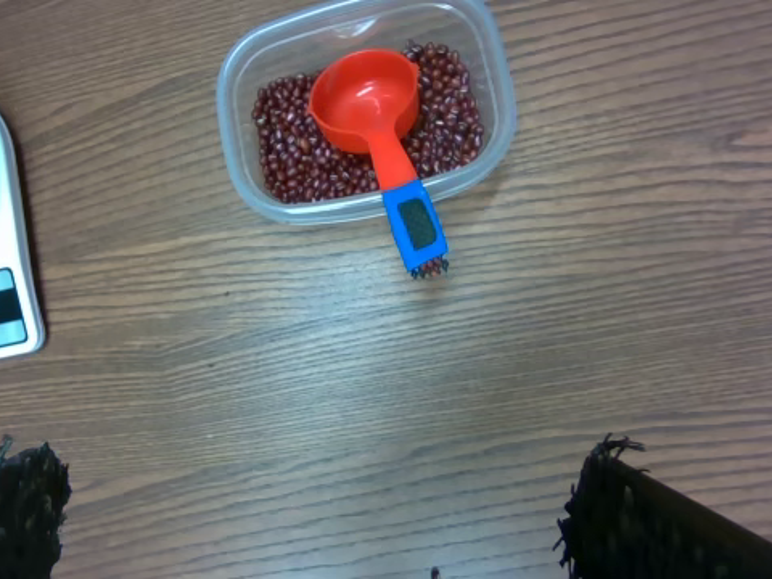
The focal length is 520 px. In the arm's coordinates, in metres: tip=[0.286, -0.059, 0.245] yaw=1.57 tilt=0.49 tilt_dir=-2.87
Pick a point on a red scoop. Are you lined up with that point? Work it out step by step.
Red scoop: at (367, 98)
Going straight down, the gripper lands at: (383, 357)
Offset right in the image: about -0.009 m
Offset up in the image: about 0.165 m
Image right, in the arm's axes = (cos(yaw), sin(yaw)) = (cos(1.57), sin(1.57)) = (0.001, 1.000)
Image up, in the arm's axes = (-sin(yaw), cos(yaw)) = (-1.000, 0.001)
Move = offset right * image right + offset up * image up = -0.009 * (0.001, 1.000) + 0.165 * (-1.000, 0.001) = (-0.165, -0.009) m
New position = tip + move = (0.286, -0.059) + (-0.165, -0.009) = (0.121, -0.068) m
Length of the move = sqrt((-0.165)^2 + (-0.009)^2) = 0.165 m
Lined up (within 0.02 m)? 0.165 >= 0.02, so no
